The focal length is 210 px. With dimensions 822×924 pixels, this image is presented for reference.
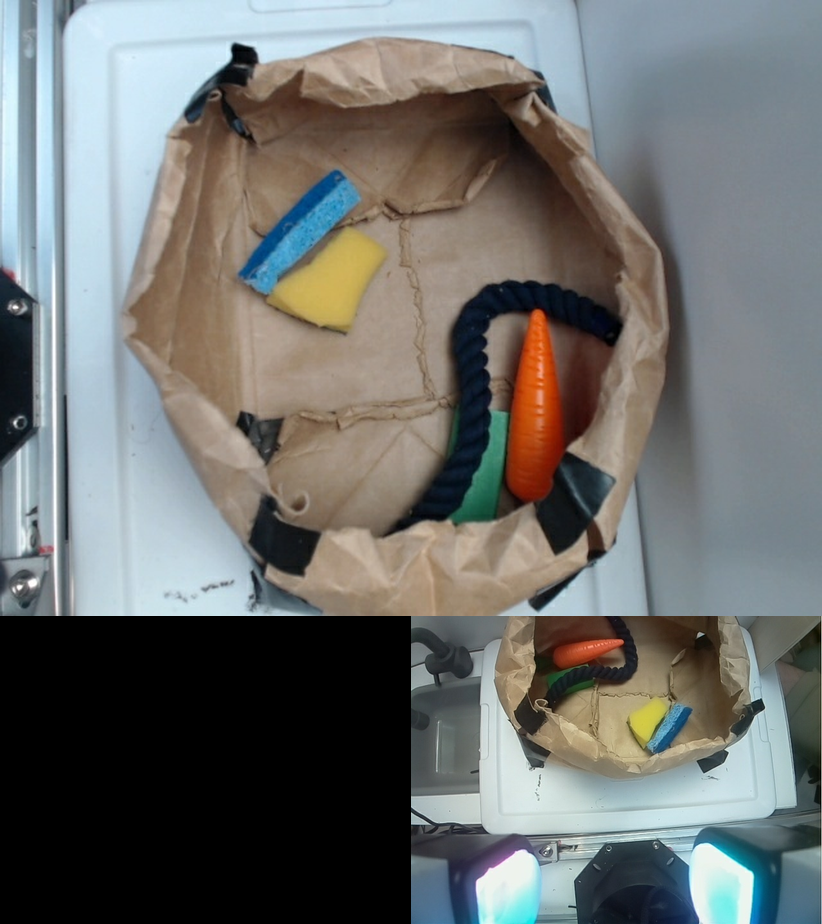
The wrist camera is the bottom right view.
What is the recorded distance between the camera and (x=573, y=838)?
0.941ft

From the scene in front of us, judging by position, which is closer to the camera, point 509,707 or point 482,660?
point 509,707

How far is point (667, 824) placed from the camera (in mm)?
285

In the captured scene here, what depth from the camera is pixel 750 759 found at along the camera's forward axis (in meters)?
0.292

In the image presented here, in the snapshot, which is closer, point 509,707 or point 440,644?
point 509,707

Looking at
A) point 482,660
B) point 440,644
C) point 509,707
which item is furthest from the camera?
point 482,660

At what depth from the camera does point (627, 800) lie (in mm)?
290

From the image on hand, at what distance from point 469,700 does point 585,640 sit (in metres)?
0.198

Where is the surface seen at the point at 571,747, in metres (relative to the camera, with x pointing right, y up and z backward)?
(-0.029, 0.021, -0.178)

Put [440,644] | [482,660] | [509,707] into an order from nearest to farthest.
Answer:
[509,707], [440,644], [482,660]

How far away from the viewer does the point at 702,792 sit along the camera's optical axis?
28.9 centimetres

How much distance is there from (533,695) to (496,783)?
0.136m

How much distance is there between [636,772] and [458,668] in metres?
0.320

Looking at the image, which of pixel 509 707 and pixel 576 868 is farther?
pixel 576 868

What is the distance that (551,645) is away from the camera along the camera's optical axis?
292mm

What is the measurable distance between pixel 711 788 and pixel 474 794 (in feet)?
1.102

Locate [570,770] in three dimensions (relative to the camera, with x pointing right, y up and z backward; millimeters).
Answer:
(-51, 3, -296)

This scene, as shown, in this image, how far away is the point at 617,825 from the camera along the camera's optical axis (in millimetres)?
287

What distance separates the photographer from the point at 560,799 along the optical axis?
29.2 cm

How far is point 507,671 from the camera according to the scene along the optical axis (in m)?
0.204

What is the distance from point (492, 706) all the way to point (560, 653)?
127 mm

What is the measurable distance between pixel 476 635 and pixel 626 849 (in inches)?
15.15

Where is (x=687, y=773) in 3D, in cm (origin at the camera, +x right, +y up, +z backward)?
(11.3, -0.1, -29.2)
